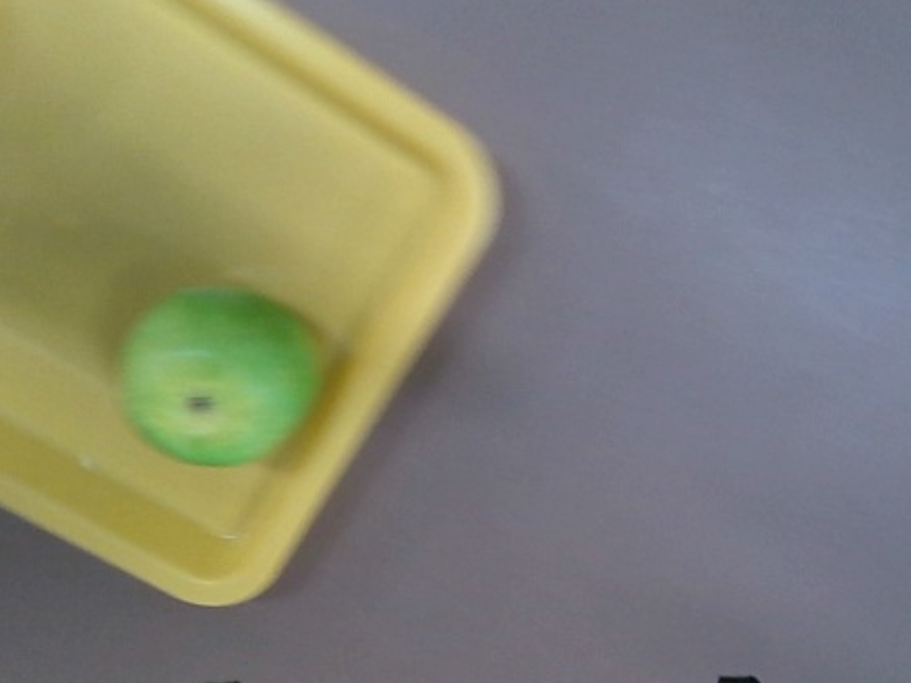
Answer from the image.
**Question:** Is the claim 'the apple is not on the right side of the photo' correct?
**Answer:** yes

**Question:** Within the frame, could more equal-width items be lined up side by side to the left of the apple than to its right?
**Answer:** no

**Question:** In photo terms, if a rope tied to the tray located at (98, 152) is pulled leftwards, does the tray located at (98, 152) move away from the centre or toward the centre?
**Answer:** away from the centre

